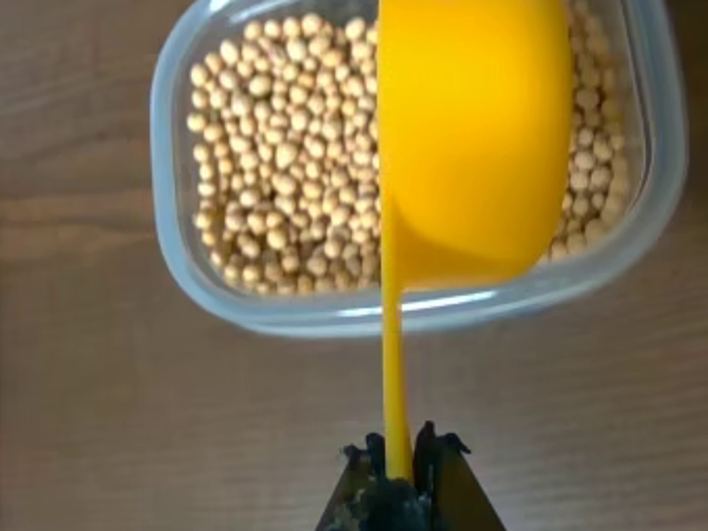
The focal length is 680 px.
Question: How far off is the point at x=230, y=490 from whoever took this picture?
Answer: The point at x=230, y=490 sits about 28.3 cm away.

Question: Is the point at x=228, y=234 or is the point at x=363, y=496 the farther one from the camera?
Answer: Probably the point at x=228, y=234.

Question: how far away is the point at x=71, y=365 from the camera in this shot
Answer: It's roughly 31.7 cm from the lens.

Question: At what distance from the camera does the point at x=698, y=440 appear?
Answer: Maybe 22.3 cm.

Question: depth from camera for the point at x=679, y=21
Answer: The camera is 23.9 cm from the point at x=679, y=21.

